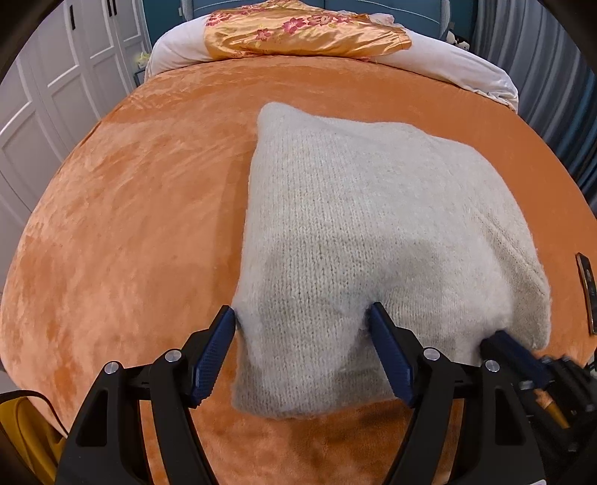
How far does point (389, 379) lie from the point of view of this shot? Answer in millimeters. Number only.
75

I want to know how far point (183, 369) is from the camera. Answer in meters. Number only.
0.065

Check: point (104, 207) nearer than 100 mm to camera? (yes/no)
No

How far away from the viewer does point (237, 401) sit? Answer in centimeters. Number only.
9.7

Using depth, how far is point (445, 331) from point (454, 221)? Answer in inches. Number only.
3.0

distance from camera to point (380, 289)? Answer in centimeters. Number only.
10.8

